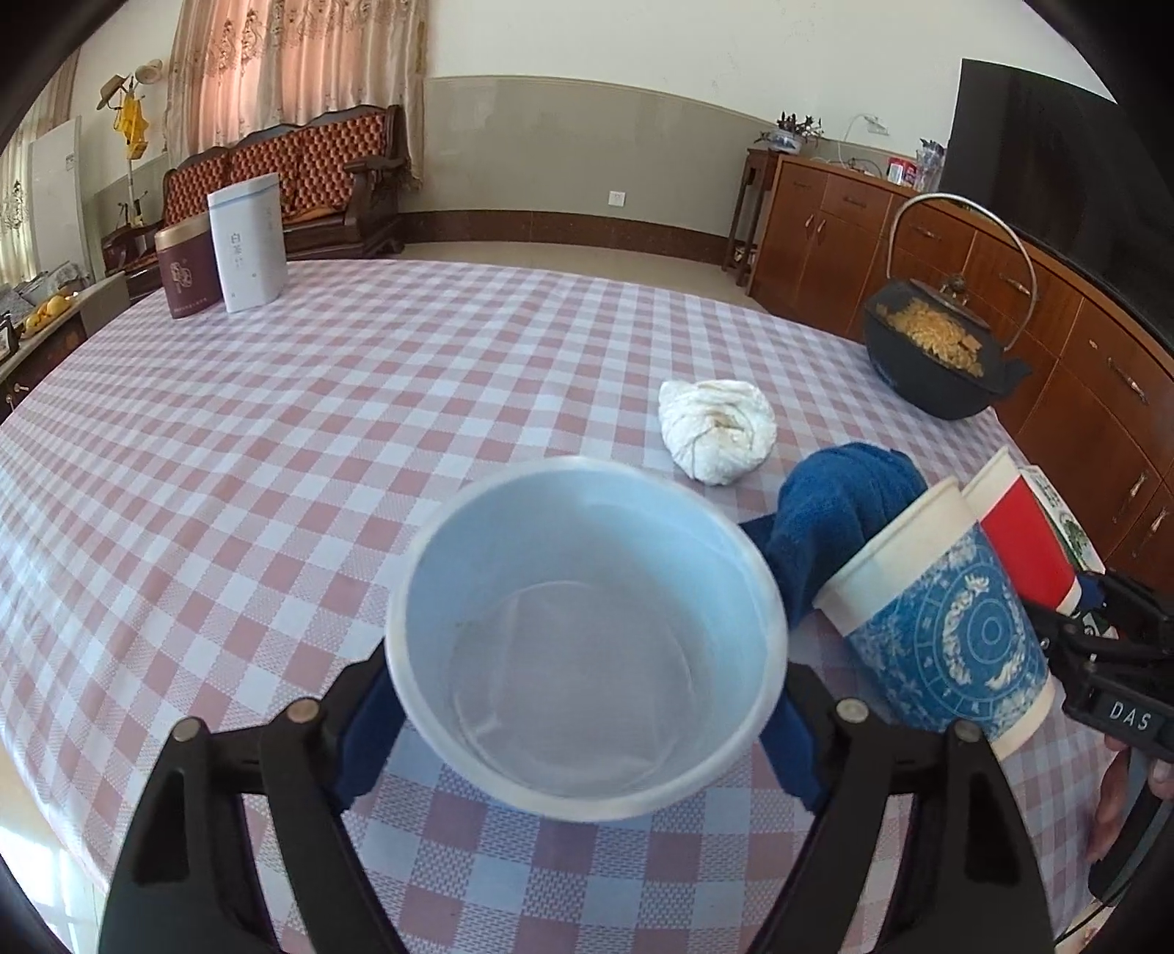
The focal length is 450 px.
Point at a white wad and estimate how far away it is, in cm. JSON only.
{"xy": [715, 430], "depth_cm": 18.5}
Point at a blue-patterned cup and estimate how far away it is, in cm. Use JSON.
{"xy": [946, 630], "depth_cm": 8.7}
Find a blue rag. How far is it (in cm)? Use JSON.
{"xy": [837, 514], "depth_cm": 12.1}
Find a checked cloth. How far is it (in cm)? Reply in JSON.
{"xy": [293, 456], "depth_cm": 18.0}
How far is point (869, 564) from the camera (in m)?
0.105
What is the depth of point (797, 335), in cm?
35.4
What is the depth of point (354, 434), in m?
0.195
